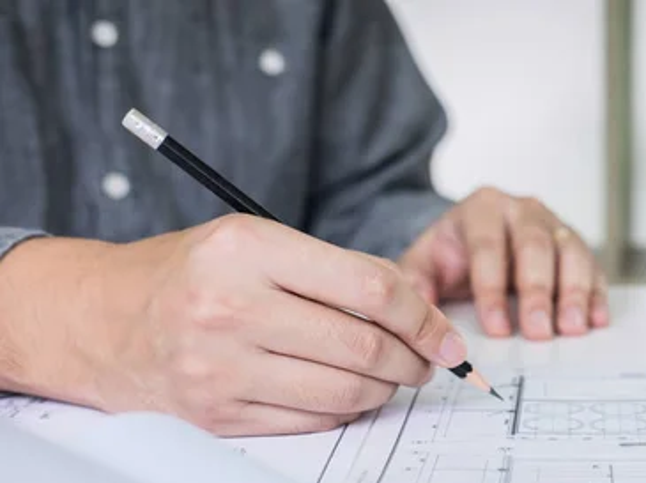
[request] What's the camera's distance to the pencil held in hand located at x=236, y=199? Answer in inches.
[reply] The distance between the lens and the pencil held in hand located at x=236, y=199 is 24.8 inches.
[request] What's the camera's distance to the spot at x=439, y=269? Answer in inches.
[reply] The distance between the lens and the spot at x=439, y=269 is 31.5 inches.
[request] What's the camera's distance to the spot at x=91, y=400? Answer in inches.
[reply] The distance between the lens and the spot at x=91, y=400 is 24.6 inches.
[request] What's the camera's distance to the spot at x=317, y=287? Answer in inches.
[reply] The distance between the lens and the spot at x=317, y=287 is 23.0 inches.
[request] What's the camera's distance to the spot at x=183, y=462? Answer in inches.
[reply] The distance between the lens and the spot at x=183, y=462 is 19.6 inches.
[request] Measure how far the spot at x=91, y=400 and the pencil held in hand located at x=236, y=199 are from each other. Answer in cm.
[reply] distance from the spot at x=91, y=400 to the pencil held in hand located at x=236, y=199 is roughly 8.7 centimeters
